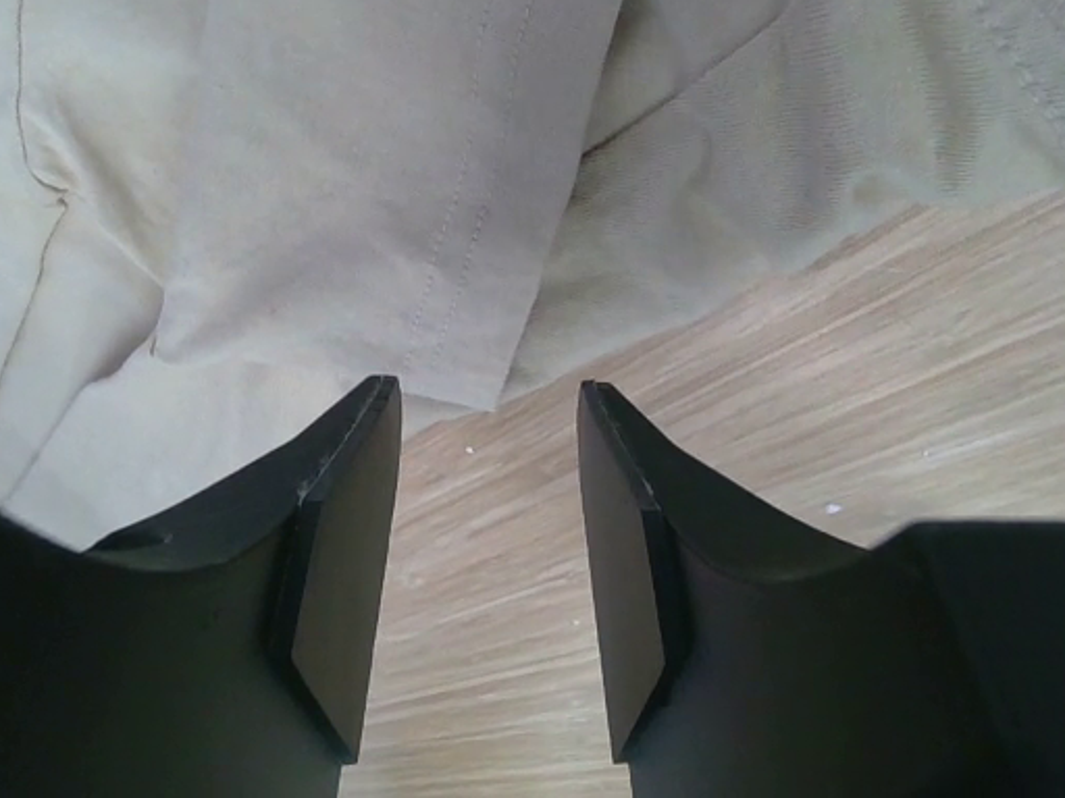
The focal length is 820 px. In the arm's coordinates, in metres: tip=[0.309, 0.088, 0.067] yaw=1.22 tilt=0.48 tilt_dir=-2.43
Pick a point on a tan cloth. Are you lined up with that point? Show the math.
Tan cloth: at (221, 96)
Where the gripper would land: (568, 272)
Error right in the picture ~ -0.082 m
Error up in the picture ~ 0.030 m
Picture right, in the arm's axes = (cos(yaw), sin(yaw)) = (cos(1.22), sin(1.22)) = (0.344, 0.939)
Picture up, in the arm's axes = (-sin(yaw), cos(yaw)) = (-0.939, 0.344)
Move = error right * picture right + error up * picture up = -0.082 * (0.344, 0.939) + 0.030 * (-0.939, 0.344) = (-0.056, -0.067) m
New position = tip + move = (0.309, 0.088) + (-0.056, -0.067) = (0.253, 0.021) m
Length of the move = sqrt((-0.056)**2 + (-0.067)**2) = 0.087 m
Lined up (within 0.02 m)? 0.087 >= 0.02, so no
